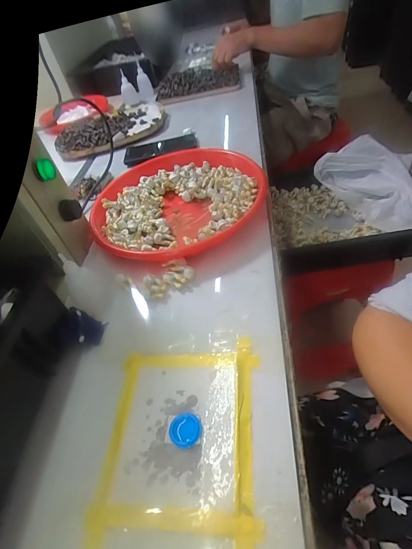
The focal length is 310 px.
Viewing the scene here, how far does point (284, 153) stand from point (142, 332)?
3.667 ft

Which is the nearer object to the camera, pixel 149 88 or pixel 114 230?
pixel 114 230

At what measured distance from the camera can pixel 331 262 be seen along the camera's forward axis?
0.68 metres

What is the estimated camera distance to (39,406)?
32.1 centimetres

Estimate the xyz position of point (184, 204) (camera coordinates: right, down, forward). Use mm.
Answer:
(-39, -123, 537)

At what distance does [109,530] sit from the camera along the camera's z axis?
0.806 feet

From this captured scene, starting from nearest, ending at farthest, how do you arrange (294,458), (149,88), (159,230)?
(294,458), (159,230), (149,88)

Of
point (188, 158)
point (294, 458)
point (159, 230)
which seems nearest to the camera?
point (294, 458)

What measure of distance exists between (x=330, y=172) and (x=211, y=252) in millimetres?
545

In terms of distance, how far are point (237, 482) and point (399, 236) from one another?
579 mm

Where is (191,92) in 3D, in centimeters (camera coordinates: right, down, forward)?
(-4.2, -54.4, 91.5)

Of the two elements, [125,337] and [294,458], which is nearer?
[294,458]

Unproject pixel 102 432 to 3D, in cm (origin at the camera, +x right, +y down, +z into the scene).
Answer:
(-10.2, 15.5, 29.9)

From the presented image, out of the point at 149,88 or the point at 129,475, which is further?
the point at 149,88

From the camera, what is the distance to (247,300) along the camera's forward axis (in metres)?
0.38

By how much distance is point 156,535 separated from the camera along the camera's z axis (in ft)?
0.78

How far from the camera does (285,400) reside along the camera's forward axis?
0.29 m

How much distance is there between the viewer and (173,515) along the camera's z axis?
0.803 feet

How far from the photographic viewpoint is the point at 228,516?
0.24 m

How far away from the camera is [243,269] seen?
0.41 m

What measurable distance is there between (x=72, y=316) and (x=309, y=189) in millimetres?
718

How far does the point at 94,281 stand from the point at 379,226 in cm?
62.0

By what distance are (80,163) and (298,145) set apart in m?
0.83
